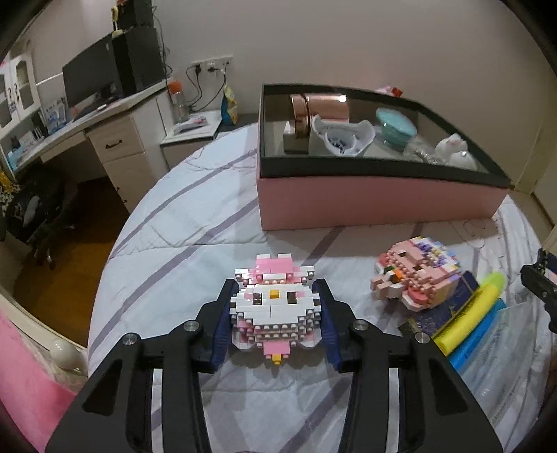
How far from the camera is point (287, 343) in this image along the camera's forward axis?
3.50 inches

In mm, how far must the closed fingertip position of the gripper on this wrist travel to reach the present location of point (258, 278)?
22

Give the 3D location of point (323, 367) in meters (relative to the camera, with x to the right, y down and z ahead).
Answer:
(0.026, 0.071, 0.092)

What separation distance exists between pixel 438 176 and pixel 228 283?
6.35 inches

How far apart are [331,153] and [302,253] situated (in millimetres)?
79

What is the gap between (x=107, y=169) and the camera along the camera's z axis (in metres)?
0.82

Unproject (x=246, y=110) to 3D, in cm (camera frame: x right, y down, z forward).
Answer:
(-16.5, -73.0, 116.6)

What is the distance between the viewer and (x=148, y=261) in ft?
0.45

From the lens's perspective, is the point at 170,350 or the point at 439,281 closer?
the point at 170,350

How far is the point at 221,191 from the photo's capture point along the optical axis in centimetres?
18.5

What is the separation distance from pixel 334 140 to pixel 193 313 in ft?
0.55

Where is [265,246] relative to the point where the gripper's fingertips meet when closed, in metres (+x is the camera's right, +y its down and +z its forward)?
(-0.005, -0.023, 0.015)

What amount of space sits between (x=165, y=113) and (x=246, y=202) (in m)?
1.12

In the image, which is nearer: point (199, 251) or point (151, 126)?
point (199, 251)

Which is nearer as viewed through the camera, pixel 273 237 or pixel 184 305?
pixel 184 305

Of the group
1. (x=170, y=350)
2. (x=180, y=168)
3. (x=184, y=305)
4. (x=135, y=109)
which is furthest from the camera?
(x=135, y=109)

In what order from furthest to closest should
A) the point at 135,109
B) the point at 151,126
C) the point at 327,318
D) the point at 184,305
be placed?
the point at 151,126 > the point at 135,109 > the point at 184,305 > the point at 327,318

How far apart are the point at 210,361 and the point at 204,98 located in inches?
54.10

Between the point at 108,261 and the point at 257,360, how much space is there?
143 millimetres

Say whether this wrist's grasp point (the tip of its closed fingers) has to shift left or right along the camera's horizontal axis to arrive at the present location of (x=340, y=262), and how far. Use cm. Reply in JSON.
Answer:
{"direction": "right", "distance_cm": 4.4}

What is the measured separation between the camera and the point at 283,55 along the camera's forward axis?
2.963ft

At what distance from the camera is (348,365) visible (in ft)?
0.21

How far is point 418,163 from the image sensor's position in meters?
0.12

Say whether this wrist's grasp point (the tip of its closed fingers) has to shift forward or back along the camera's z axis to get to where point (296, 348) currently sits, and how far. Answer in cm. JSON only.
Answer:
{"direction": "back", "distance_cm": 3.1}

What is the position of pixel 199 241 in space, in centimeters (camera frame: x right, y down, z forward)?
(-5.3, 0.9, 14.8)

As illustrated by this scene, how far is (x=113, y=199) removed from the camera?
51.75 inches

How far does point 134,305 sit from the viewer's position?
4.43 inches
